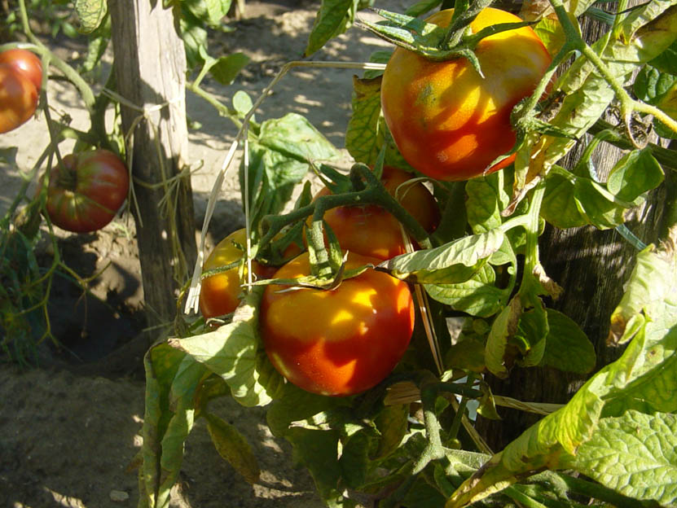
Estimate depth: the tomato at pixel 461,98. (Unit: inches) 18.8 inches
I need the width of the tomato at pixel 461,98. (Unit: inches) 3.3 inches
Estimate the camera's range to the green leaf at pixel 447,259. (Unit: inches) 19.2 inches
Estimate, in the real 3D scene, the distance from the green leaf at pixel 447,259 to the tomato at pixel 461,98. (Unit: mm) 75 millimeters
